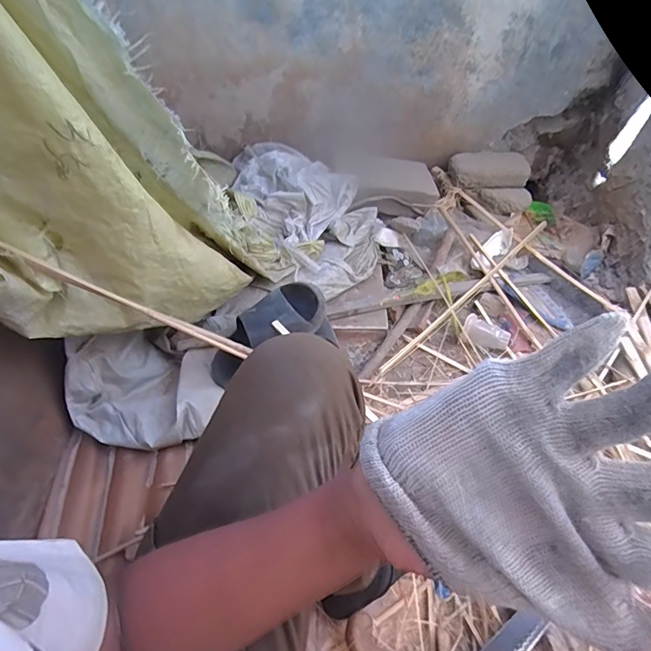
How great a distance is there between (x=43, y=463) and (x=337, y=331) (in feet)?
1.982

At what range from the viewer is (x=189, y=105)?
1093 mm

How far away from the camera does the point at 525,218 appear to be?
1183 millimetres

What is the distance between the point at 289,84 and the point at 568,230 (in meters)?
0.855

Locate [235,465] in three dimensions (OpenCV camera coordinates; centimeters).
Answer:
(-7.7, 11.9, 35.9)

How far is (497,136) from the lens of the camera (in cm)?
116.2

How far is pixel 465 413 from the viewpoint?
21.6 cm

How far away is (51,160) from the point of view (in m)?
0.448

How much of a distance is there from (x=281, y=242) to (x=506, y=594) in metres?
0.820

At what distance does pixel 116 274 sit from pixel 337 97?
2.604 feet

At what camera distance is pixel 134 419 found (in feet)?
2.489

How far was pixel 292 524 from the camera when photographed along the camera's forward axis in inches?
11.14

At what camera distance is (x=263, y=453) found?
360 mm

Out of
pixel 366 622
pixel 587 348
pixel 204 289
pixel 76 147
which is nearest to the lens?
pixel 587 348

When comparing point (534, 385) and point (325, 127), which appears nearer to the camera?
point (534, 385)

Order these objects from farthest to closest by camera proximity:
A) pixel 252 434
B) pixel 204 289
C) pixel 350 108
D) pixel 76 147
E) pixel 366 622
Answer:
1. pixel 350 108
2. pixel 204 289
3. pixel 366 622
4. pixel 76 147
5. pixel 252 434

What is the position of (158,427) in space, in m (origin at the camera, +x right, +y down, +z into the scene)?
(-0.305, 0.186, 0.770)

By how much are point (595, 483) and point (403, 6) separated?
108.3 cm

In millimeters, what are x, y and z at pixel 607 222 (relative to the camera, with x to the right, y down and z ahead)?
(724, -266, 1084)

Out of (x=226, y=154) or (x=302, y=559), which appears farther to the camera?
(x=226, y=154)

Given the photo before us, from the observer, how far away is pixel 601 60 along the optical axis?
39.35 inches

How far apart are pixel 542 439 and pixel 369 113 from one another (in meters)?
1.117

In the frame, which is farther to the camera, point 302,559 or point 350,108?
point 350,108
